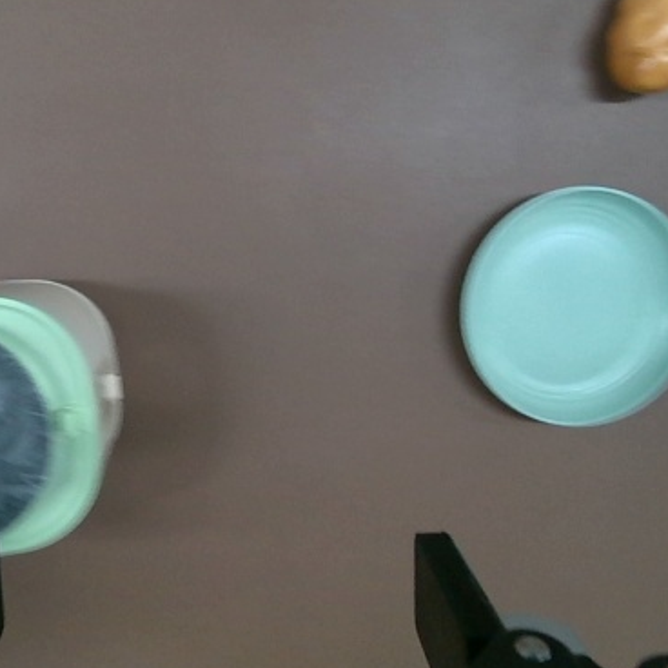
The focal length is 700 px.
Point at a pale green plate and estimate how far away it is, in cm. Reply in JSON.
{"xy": [583, 284], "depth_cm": 58.0}
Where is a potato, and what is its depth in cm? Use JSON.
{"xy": [659, 31], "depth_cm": 51.8}
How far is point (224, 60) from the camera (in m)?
0.558
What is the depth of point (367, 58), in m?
0.563
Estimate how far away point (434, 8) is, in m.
0.560
